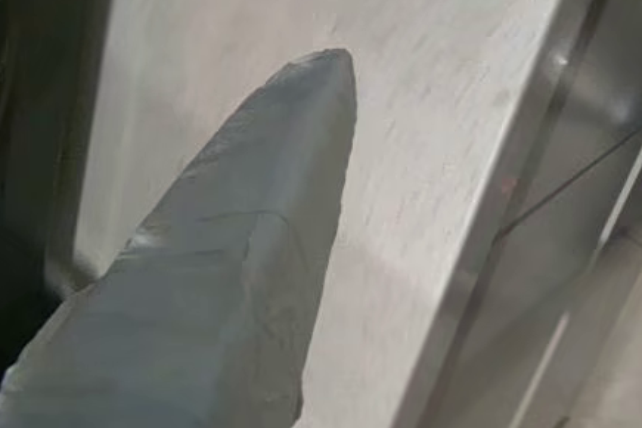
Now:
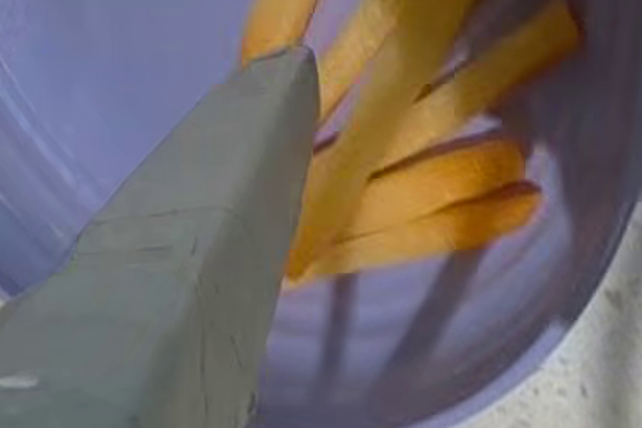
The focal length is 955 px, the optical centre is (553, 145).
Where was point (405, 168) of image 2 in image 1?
out of view
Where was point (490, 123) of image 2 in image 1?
out of view
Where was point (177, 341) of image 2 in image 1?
on the gripper
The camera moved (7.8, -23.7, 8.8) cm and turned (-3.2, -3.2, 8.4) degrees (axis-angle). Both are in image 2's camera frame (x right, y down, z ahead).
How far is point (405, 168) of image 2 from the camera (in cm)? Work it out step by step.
Match in image 1: out of view, so can't triangulate
Depth by eye ≈ 17.2 cm
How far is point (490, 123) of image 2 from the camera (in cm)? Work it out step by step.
Match in image 1: out of view, so can't triangulate
Depth by eye ≈ 16.6 cm
